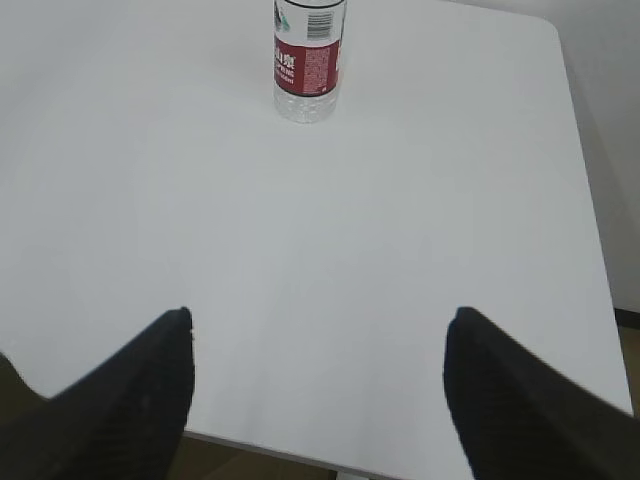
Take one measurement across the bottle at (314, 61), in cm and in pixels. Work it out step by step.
Real size ≈ 6.0 cm
Edge pixels: (274, 61), (340, 61)
Size in the image = 340 − 274 = 66 px
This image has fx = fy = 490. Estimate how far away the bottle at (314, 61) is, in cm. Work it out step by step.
Distance from the camera = focal length × real size ÷ size in the image = 490 × 6.0 ÷ 66 = 44.5 cm
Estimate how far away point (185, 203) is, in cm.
42.3
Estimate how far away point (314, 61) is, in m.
0.435
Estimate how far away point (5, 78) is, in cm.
49.1
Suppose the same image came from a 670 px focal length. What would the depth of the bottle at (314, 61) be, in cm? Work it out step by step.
Distance from the camera = focal length × real size ÷ size in the image = 670 × 6.0 ÷ 66 = 60.9 cm
